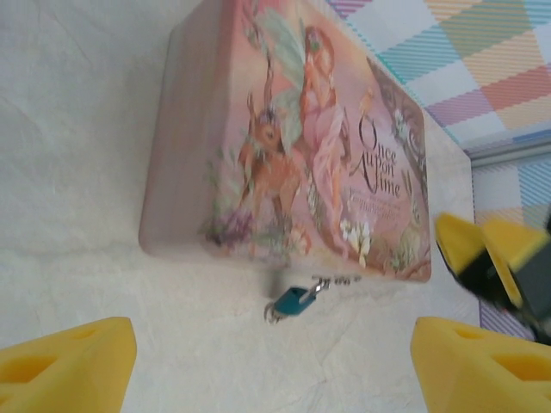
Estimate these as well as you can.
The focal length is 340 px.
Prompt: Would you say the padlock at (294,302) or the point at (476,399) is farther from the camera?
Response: padlock at (294,302)

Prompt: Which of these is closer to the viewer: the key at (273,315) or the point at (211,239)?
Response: point at (211,239)

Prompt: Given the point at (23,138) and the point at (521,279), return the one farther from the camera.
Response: point at (521,279)

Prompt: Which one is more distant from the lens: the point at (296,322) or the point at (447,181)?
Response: point at (447,181)

